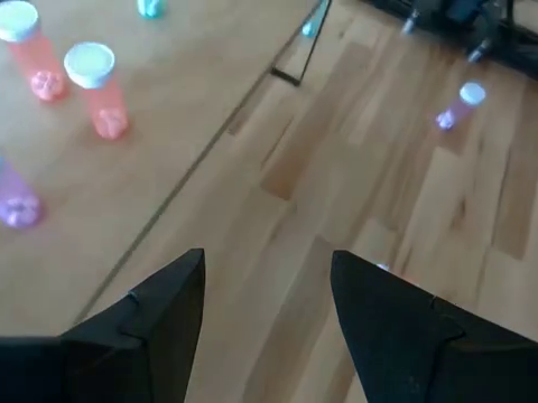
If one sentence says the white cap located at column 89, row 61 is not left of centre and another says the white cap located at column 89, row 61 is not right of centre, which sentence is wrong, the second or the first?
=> the first
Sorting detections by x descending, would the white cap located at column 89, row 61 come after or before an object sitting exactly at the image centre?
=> after
